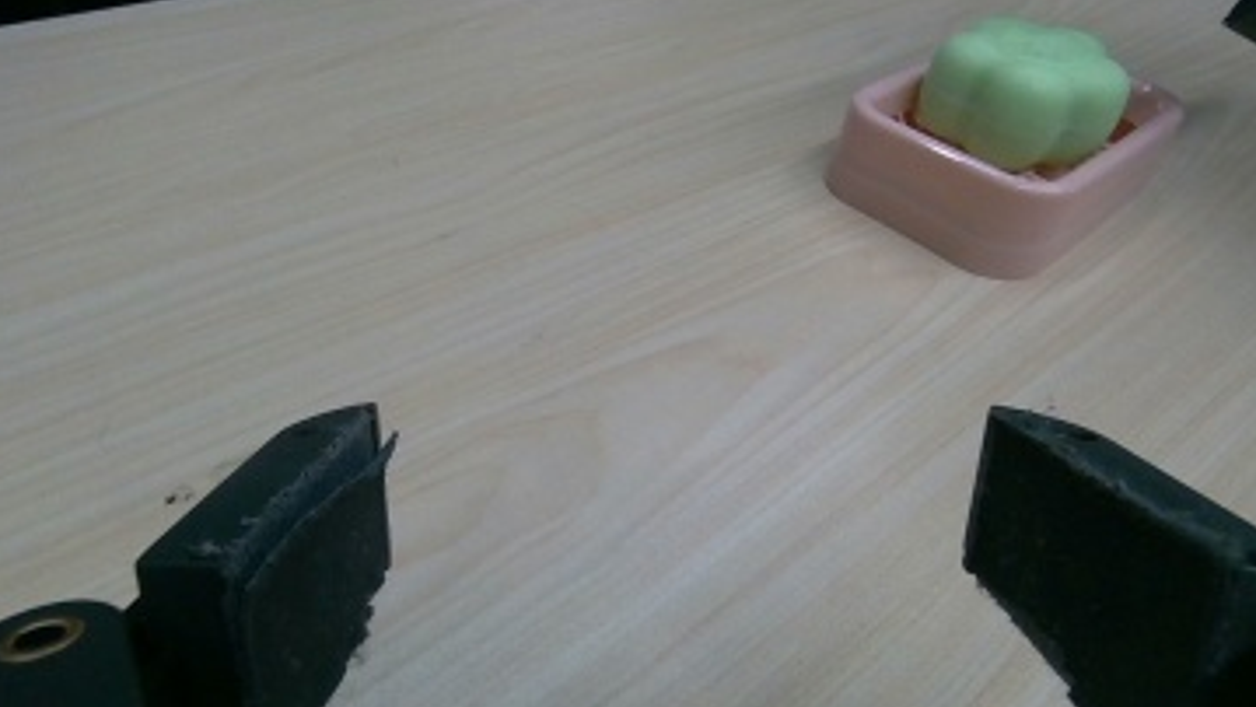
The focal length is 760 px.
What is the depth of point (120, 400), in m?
0.202
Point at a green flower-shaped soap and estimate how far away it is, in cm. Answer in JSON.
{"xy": [1023, 99], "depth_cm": 25.4}
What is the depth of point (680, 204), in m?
0.279
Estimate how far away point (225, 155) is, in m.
0.282
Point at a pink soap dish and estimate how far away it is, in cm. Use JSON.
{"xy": [1002, 222], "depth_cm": 24.8}
